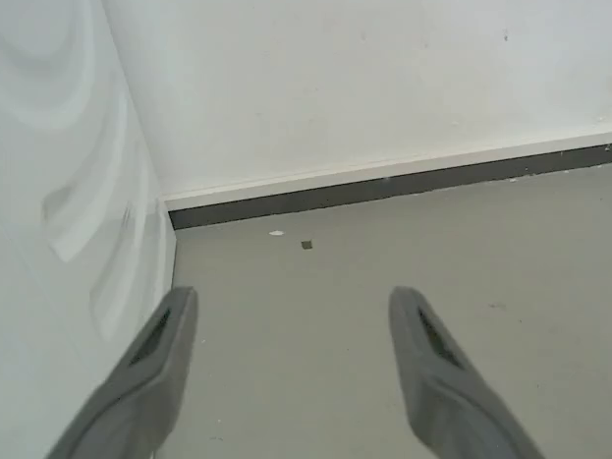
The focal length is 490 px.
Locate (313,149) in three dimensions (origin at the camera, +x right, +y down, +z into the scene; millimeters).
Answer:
(11, -130, 812)

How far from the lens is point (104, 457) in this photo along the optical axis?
0.066 m

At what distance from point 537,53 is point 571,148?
19.2 cm

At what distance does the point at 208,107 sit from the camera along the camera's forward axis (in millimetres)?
750

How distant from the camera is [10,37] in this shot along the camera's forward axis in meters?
0.356

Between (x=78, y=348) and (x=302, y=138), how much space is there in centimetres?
52.4

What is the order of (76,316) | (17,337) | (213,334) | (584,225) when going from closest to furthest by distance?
(17,337)
(76,316)
(213,334)
(584,225)

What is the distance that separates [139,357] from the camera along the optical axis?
8.9cm

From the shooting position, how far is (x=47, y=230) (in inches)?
14.03

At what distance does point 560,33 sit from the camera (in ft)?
2.529

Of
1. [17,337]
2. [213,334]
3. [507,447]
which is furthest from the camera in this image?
[213,334]

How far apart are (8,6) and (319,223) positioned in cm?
56.6

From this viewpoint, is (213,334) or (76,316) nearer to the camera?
(76,316)

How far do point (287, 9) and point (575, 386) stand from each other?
0.606 metres

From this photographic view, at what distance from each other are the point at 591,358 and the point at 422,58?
0.478 meters

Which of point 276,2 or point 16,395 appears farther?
point 276,2

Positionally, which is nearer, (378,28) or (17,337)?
(17,337)

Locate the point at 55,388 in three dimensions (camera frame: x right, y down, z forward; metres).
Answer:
(-0.177, 0.112, 0.322)

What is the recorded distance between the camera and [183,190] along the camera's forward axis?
2.700ft

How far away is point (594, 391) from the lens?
54.9 cm

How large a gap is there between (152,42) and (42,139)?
0.361m

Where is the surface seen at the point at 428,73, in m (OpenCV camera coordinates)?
(0.185, -0.237, 0.770)

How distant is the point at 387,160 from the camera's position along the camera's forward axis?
0.842 metres
